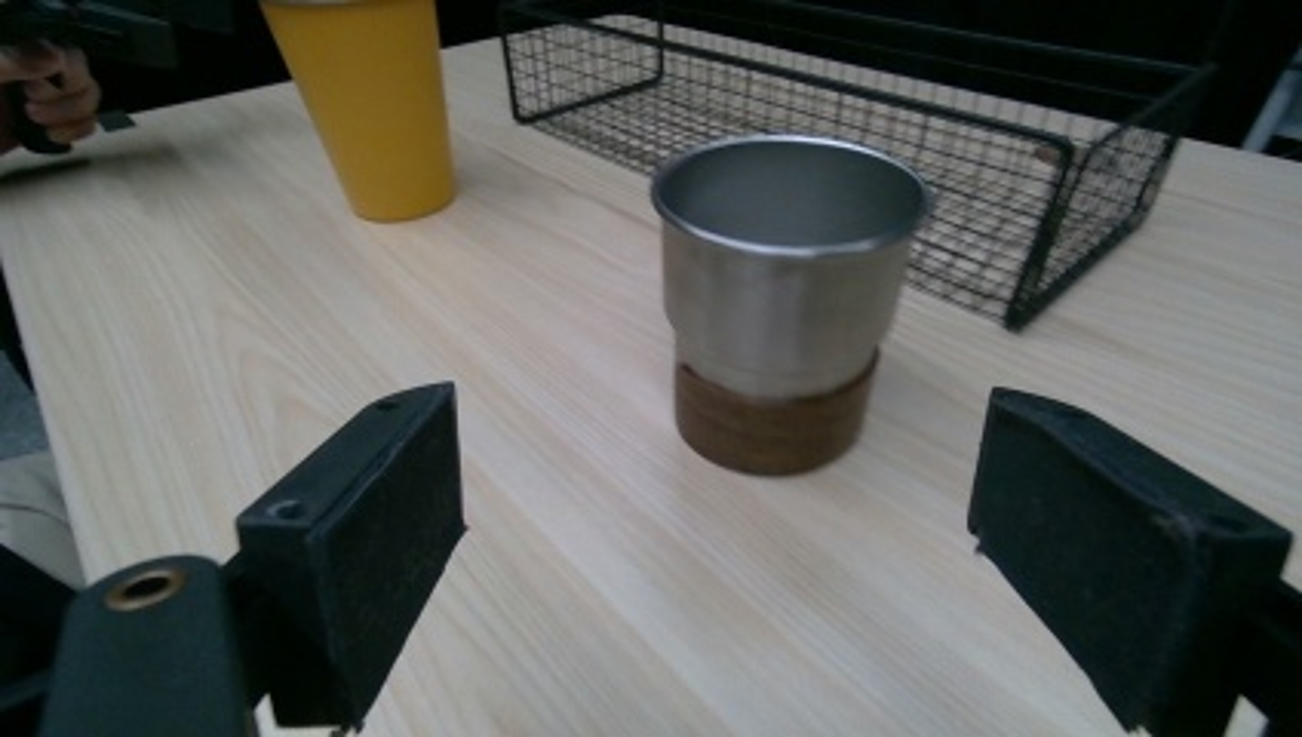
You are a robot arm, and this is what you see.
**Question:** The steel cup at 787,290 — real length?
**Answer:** 4 inches

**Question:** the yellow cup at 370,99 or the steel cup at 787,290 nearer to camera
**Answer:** The steel cup

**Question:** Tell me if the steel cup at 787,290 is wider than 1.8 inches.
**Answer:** Yep

